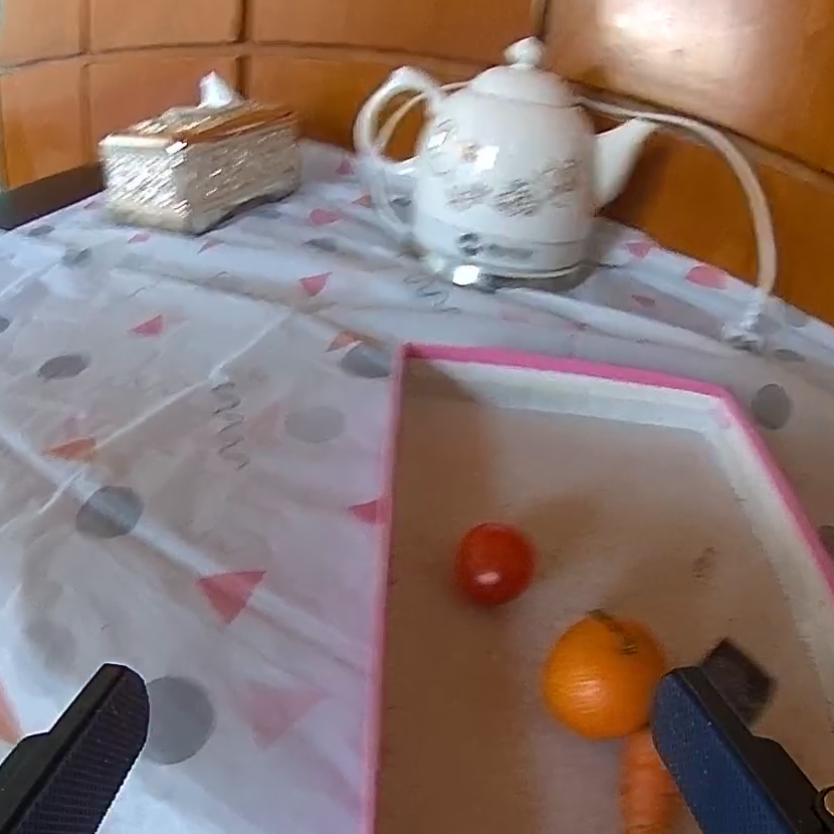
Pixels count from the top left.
If the robot picked up the red tomato seen at (494, 562), which horizontal direction would it need to carry it to reach the tray seen at (656, 511)?
1: right
2: left
Answer: 1
In the wrist camera's frame, what's the left/right, up/down and forward/back translation from the red tomato seen at (494, 562) to the orange seen at (606, 661)?
1: right: 0.028 meters; down: 0.026 meters; back: 0.042 meters
2: left: 0.028 meters; up: 0.026 meters; back: 0.042 meters
3: left: 0.028 meters; down: 0.026 meters; back: 0.042 meters
4: right: 0.028 meters; up: 0.026 meters; back: 0.042 meters
Answer: 1
Is the 0.014 meters finger gap wide enough to fit the red tomato seen at (494, 562)?
1: No
2: Yes
Answer: 1
Moving the tray seen at (656, 511) so it sits at the orange seen at (606, 661): farther from the camera, or closer to the camera?
1: farther
2: closer
Answer: 2
If someone slid the orange seen at (606, 661) over to the tray seen at (656, 511), would it travel up or down in the frame?
1: up
2: down
Answer: 1
